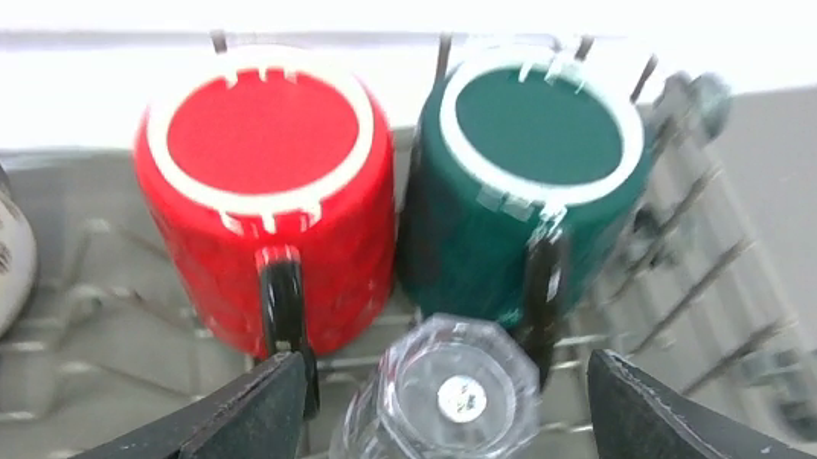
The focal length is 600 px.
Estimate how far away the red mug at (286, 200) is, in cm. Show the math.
Physical size ≈ 7.6 cm
Endpoints: (149, 208), (391, 194)
Size in the image = √((391 − 149)² + (208 − 194)²) = 242 px
Depth = focal length × physical size ÷ size in the image = 600 × 7.6 ÷ 242 = 18.8 cm
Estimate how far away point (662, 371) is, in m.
0.268
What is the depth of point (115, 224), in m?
0.264
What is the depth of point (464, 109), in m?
0.202
